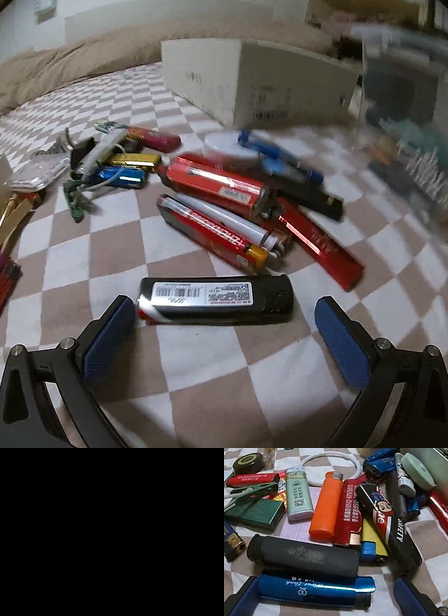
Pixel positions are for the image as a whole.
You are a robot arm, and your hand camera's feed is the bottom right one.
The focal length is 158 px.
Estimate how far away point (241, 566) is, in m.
0.111
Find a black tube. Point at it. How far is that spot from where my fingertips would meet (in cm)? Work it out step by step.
Where the fingertips would meet: pixel (326, 574), depth ≈ 13.1 cm
Black tube: pixel (302, 556), depth ≈ 9.4 cm
Ahead = object depth − fingertip depth = 9.4 − 13.1 = -3.7 cm
Right of the fingertips ≈ -1.4 cm
Down from the fingertips ≈ -2.1 cm
Distance = √(ahead² + right² + down²) = √((-3.7)² + (-1.4)² + (-2.1)²) = 4.5 cm
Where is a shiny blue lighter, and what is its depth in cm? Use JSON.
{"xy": [315, 592], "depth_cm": 9.1}
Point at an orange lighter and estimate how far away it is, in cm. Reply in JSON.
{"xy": [325, 508], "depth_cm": 12.6}
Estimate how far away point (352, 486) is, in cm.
14.1
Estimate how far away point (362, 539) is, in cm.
11.3
